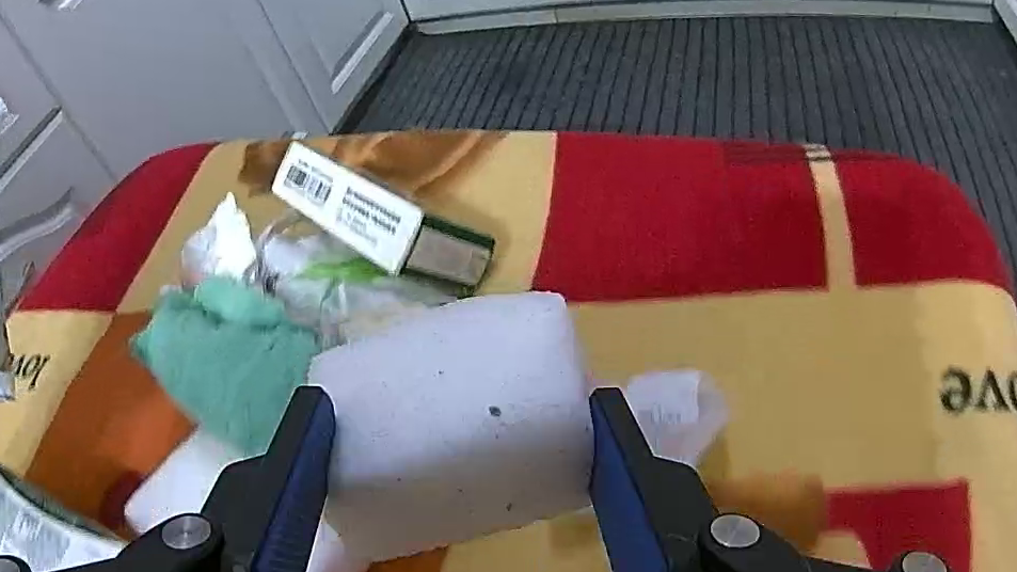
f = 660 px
Would you mind estimating how wide the white foam block at [460, 409] is in metres?
Answer: 0.044m, roughly.
Please determine how far apart the white foam block at [460, 409] and the green rag at [223, 347] are. In metres, please.
Answer: Looks like 0.144m.
I'd like to know which is nearer the camera: the green rag or the white foam block at [460, 409].
Answer: The white foam block is closer to the camera.
